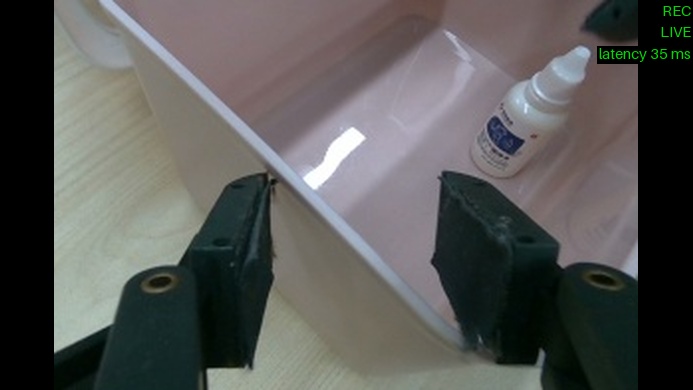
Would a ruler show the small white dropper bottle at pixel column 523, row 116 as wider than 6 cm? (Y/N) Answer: N
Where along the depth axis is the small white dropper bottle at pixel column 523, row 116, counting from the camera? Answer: Around 21.0 cm
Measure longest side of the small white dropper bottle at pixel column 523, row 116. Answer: Around 8.1 cm
